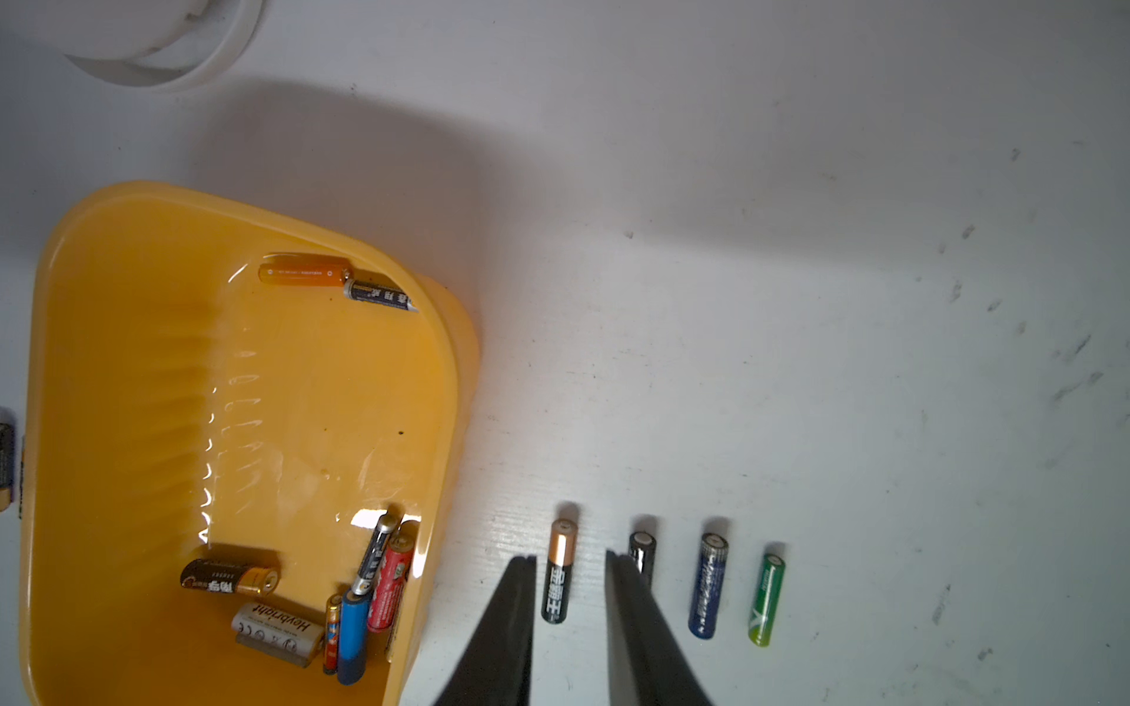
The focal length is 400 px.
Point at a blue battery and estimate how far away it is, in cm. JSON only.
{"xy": [355, 604], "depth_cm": 21.1}
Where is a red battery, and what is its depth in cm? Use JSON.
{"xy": [398, 555], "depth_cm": 20.7}
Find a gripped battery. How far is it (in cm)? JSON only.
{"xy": [562, 533], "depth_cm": 19.9}
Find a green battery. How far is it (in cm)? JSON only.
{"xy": [763, 613], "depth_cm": 20.0}
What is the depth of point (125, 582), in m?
0.20
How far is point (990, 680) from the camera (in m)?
0.20
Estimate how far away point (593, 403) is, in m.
0.20
